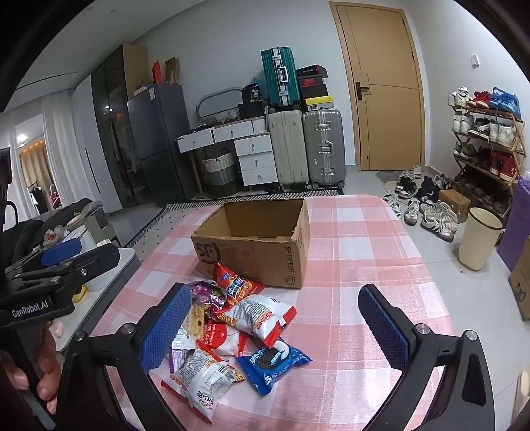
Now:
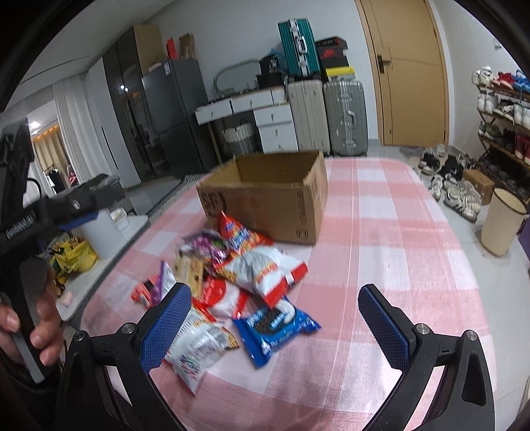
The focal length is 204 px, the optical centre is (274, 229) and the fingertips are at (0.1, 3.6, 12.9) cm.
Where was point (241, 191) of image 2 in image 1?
[233, 243]
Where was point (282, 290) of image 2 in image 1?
[277, 332]
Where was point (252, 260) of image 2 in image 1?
[250, 309]
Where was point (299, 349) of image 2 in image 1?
[295, 378]
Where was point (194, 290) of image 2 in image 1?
[198, 333]
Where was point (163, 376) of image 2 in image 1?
[177, 404]
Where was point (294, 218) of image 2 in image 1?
[282, 268]
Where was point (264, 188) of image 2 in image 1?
[254, 241]
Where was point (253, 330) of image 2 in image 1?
[255, 366]
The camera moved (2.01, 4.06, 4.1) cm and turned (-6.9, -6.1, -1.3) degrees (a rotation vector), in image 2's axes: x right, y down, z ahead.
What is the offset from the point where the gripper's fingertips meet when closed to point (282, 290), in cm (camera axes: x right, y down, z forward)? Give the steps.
Same point in image 1: (277, 332)
Lens distortion: small
Corrected for the turn = (277, 332) rotated by (6.9, 6.1, 1.3) degrees = (296, 304)
Disparity in x = 296 - 282 = 14 px
Pixels from centre = 296 - 274 = 22 px
Depth = (focal length * move right - pixels from centre * move ahead) / disparity = (204 * 2.01 - 22 * 4.1) / 14 = (410.04 - 90.2) / 14 = 319.84 / 14 = 22.8 cm
Right of the camera ~ 1.0 cm
Down from the camera ~ 7.0 cm
From the fingertips = (right, down, depth) - fingertips = (1.0, 7.0, 22.8) - (0.1, 3.6, 12.9) = (0.9, 3.4, 9.9) cm
Would closing now pinch that exact spot? no
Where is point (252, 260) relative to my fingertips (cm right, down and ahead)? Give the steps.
Same point in image 1: (250, 309)
Lens distortion: too large to triangulate
Depth ~ 24.7 cm
Right of the camera = (x - centre x) * depth / focal length = (252 - 274) * 24.7 / 204 = -2.7 cm
Down from the camera = (y - centre y) * depth / focal length = (260 - 229) * 24.7 / 204 = 3.8 cm
From the fingertips = (right, down, depth) - fingertips = (-2.7, 3.8, 24.7) - (0.1, 3.6, 12.9) = (-2.8, 0.2, 11.8) cm
Would closing now pinch that exact spot? no
